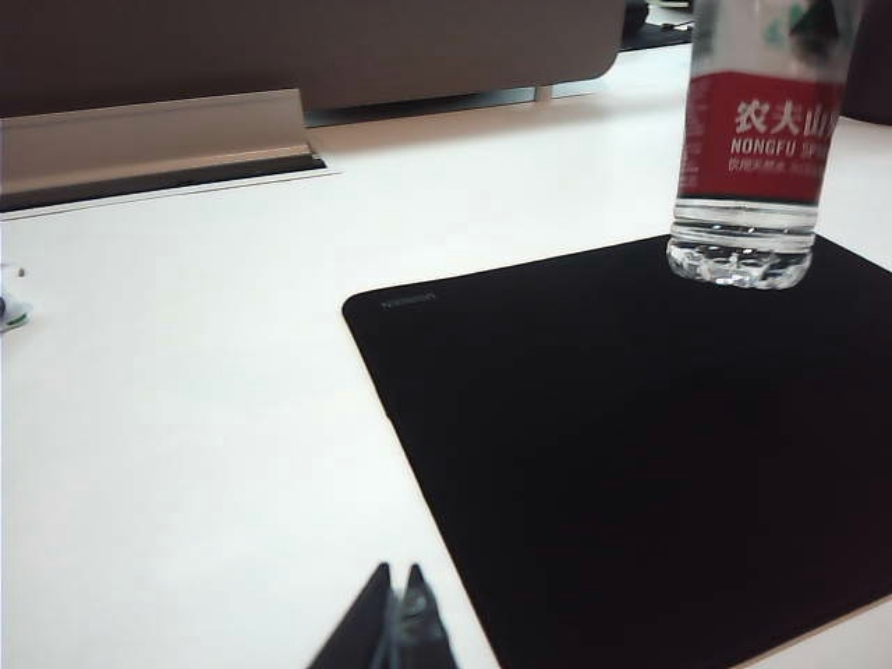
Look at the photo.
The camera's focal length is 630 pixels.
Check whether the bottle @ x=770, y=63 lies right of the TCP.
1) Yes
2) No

1

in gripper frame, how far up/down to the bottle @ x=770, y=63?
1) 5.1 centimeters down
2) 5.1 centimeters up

2

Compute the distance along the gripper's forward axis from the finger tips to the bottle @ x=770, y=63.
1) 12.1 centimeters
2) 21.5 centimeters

2

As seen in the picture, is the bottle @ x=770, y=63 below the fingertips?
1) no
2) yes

1

